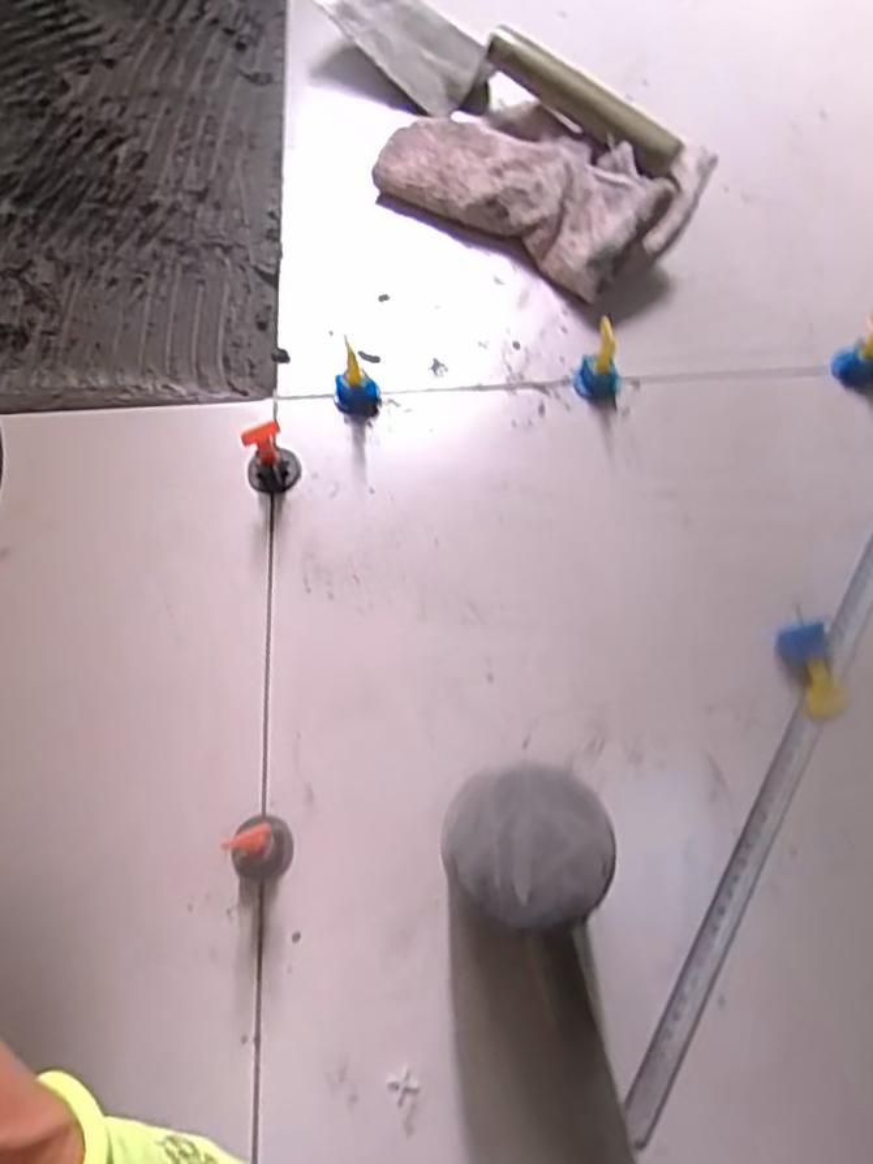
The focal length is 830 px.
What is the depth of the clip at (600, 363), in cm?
57.2
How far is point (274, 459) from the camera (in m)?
0.535
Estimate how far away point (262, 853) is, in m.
0.440
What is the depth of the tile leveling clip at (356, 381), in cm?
57.5
